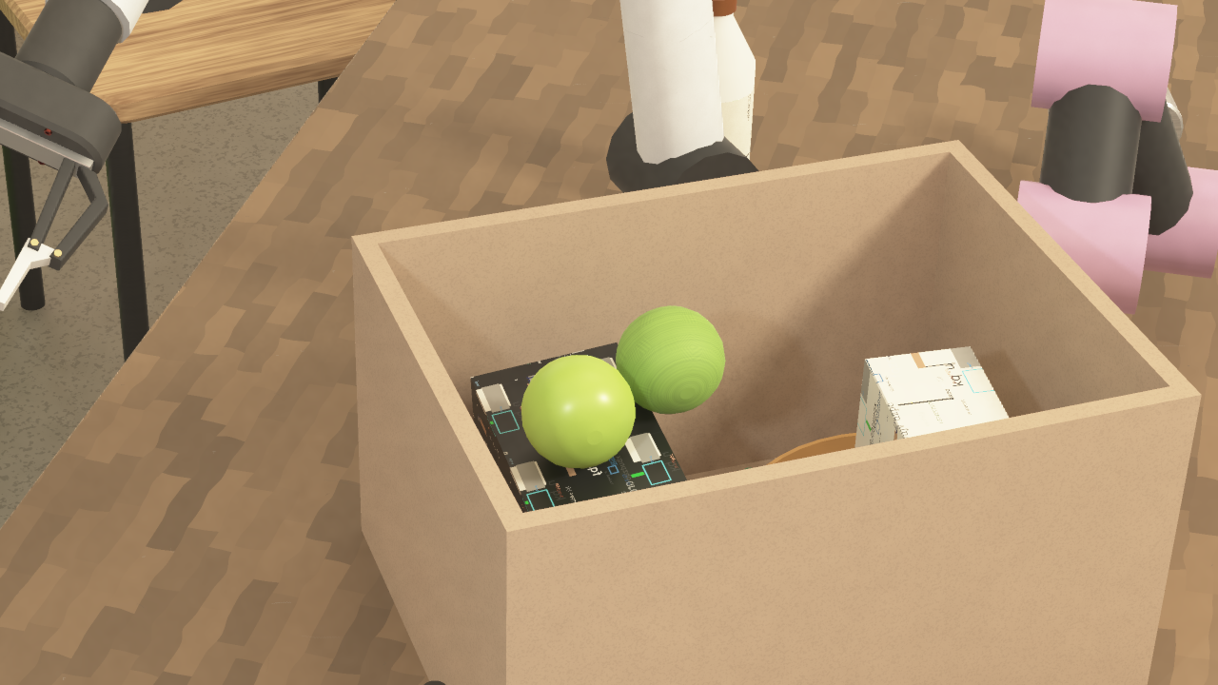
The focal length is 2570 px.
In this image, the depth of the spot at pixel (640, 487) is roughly 4.8 ft.
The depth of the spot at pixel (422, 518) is 4.8 ft.
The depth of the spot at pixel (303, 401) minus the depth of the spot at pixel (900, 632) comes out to 1.1 ft.
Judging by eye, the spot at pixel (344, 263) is 6.3 ft from the camera.
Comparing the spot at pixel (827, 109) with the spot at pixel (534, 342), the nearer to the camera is the spot at pixel (534, 342).
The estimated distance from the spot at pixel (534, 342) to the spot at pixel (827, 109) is 2.0 ft.
